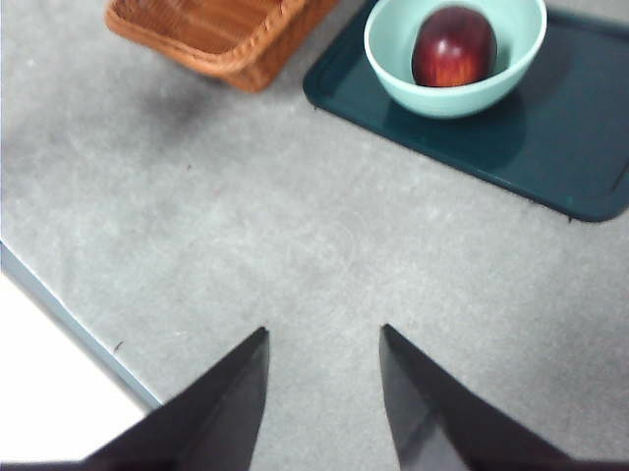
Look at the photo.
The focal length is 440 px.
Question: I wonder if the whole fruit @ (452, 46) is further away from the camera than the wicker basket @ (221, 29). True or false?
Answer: False

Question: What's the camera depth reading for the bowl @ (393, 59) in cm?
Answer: Maybe 34 cm.

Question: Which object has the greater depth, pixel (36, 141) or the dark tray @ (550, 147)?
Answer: Looks like pixel (36, 141).

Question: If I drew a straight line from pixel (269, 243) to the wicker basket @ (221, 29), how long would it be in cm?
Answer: I'd say 24 cm.

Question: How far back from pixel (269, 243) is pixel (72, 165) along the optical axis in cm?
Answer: Estimated 9 cm.

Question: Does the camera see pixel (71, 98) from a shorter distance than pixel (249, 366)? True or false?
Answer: False

